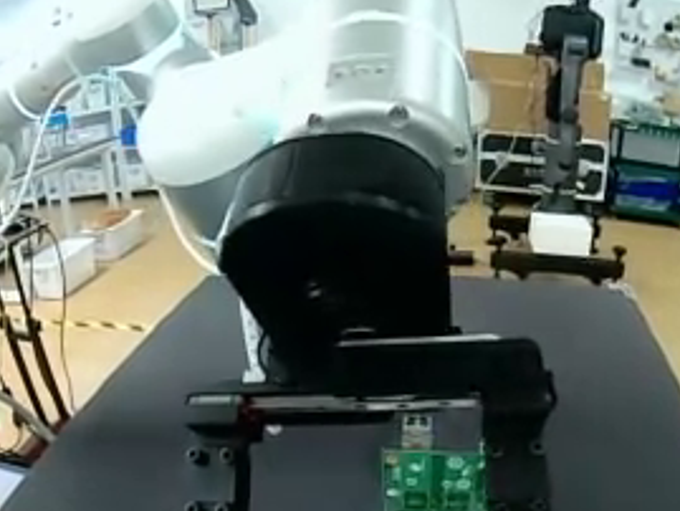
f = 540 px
In camera coordinates, the point at (31, 406) has a depth of 184.6 centimetres.
In camera coordinates, the point at (345, 481) has a depth of 42.6 centimetres.
In camera coordinates, the point at (64, 388) has a depth of 201.9 centimetres.
In camera coordinates, the point at (537, 46) has a depth of 316.4 centimetres.
In camera coordinates, the point at (231, 317) has a depth of 73.5 centimetres.
